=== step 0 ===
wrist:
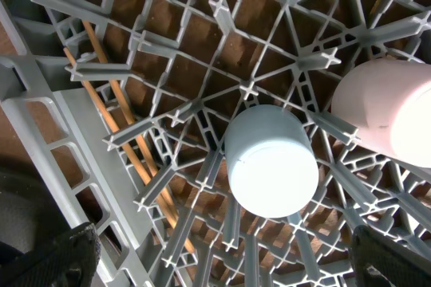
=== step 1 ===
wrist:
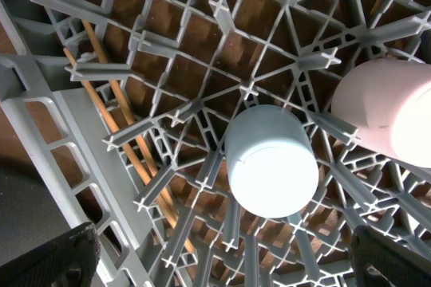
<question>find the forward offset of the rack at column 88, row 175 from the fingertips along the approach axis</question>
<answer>0.121 metres</answer>
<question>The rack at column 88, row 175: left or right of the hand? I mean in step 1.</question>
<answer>Left</answer>
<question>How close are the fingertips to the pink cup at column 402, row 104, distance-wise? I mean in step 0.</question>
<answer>0.131 metres</answer>
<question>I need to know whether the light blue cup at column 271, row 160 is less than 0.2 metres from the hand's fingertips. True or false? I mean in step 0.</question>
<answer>True</answer>
